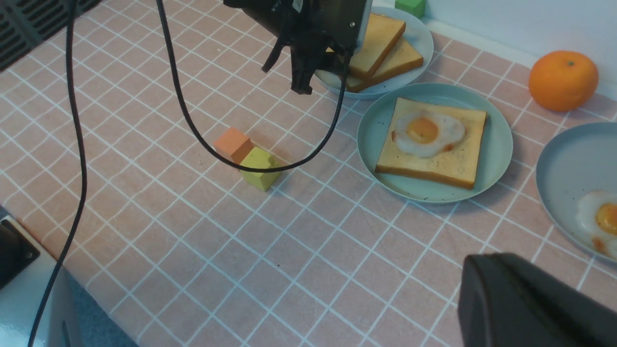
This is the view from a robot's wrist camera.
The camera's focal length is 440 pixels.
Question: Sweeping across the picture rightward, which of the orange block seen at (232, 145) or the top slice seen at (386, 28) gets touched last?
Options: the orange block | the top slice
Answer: the top slice

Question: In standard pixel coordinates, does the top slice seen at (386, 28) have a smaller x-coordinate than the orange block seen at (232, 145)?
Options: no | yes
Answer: no

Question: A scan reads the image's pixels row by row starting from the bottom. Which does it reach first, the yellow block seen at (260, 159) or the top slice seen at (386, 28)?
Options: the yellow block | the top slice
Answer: the yellow block

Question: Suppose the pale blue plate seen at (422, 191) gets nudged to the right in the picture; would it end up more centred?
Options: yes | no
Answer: no

